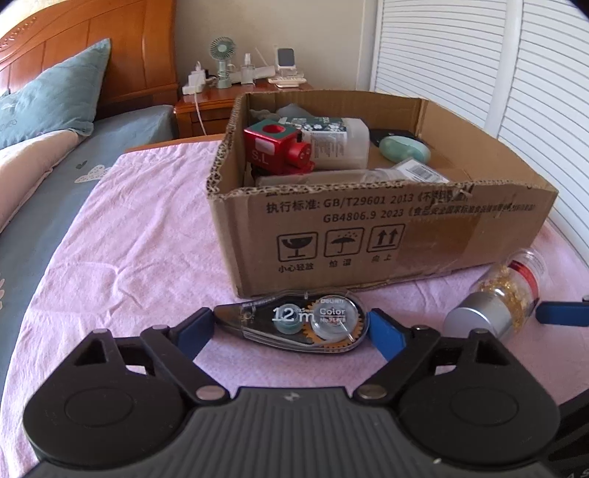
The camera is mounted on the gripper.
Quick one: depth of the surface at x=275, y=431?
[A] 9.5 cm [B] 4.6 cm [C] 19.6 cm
B
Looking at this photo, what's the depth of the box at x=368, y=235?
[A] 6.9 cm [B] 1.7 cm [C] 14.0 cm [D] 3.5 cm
C
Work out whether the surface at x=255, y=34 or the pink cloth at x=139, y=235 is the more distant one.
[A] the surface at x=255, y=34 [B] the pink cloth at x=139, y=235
A
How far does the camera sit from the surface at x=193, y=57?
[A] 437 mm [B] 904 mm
B
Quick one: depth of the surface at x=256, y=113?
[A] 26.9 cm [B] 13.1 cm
A
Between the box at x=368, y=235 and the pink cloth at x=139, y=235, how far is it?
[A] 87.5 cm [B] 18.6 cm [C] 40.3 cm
B
